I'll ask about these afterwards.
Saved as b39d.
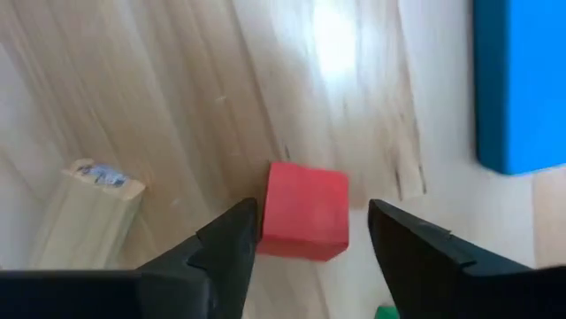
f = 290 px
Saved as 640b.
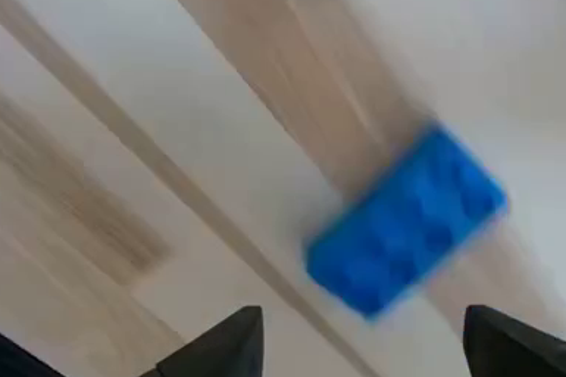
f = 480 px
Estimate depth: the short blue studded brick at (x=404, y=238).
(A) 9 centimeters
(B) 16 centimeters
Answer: (B) 16 centimeters
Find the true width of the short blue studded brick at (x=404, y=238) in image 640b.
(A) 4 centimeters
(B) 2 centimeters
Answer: (A) 4 centimeters
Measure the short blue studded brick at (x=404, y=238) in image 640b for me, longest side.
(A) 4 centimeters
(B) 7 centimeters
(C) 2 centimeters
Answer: (B) 7 centimeters
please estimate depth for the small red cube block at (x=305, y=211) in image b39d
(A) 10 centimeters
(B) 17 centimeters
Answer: (A) 10 centimeters
